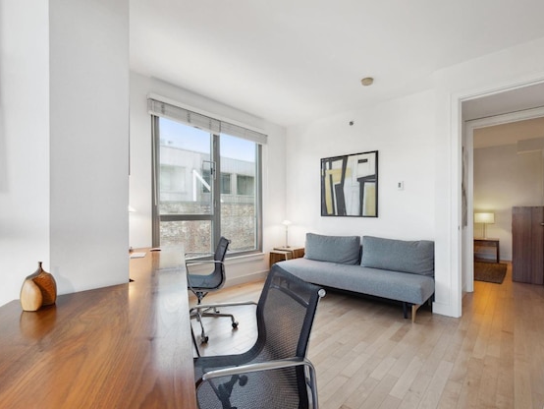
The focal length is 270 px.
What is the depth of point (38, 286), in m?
1.078
